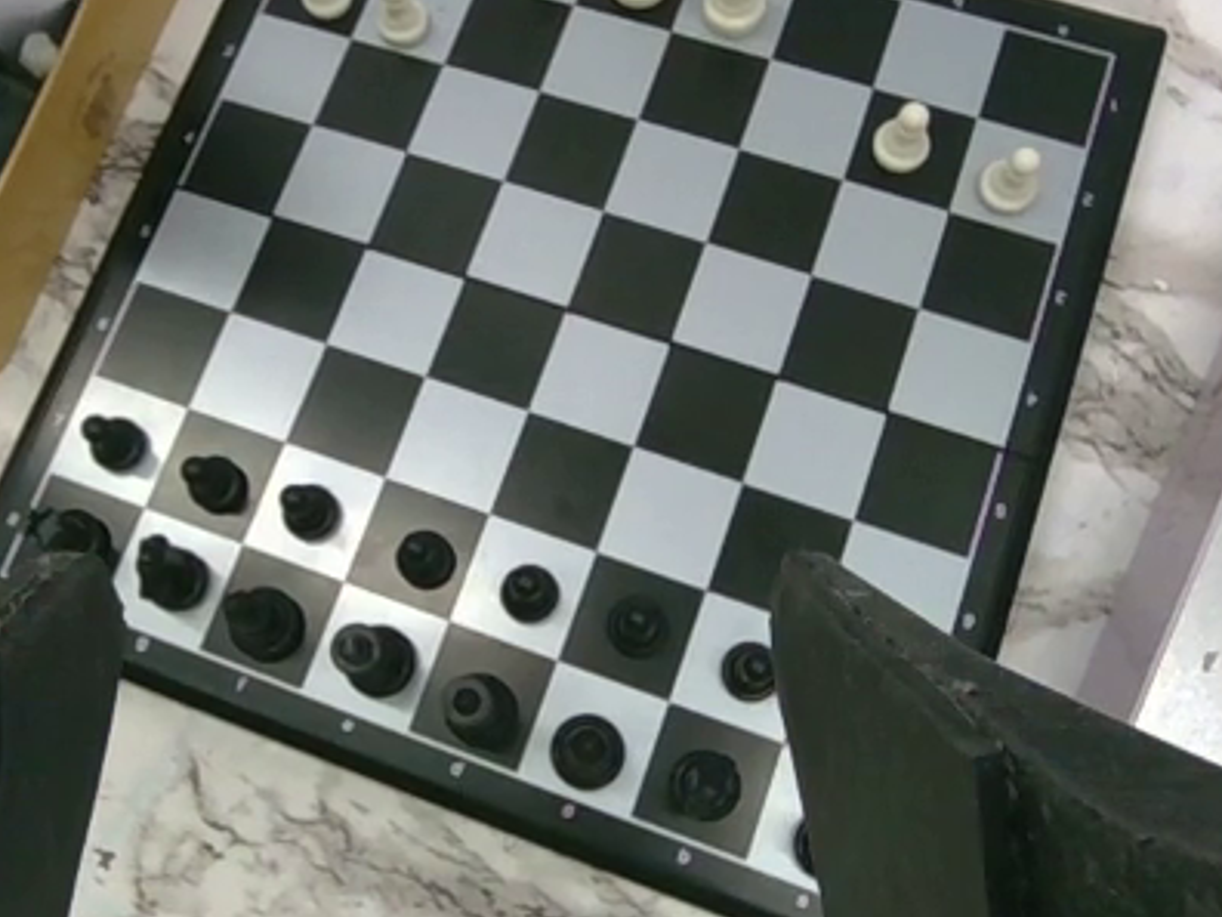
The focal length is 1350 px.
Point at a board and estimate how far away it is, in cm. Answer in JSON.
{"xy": [529, 288], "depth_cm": 39.4}
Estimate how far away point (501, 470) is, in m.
0.380
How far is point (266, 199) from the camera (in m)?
0.411
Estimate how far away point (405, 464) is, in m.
0.383
